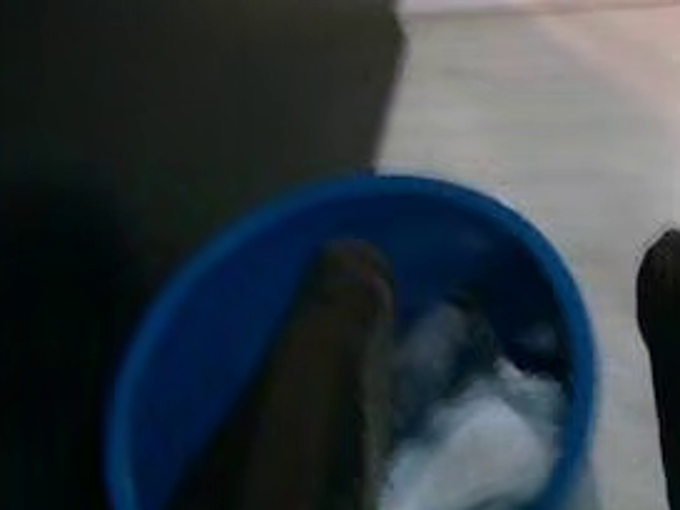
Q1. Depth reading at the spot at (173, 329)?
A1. 634 mm.

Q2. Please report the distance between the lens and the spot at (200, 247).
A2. 707 mm.

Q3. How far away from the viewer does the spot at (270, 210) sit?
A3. 668 mm.

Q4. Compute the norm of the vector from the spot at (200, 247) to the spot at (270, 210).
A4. 67 mm.

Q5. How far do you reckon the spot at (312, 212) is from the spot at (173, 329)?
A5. 116 mm.

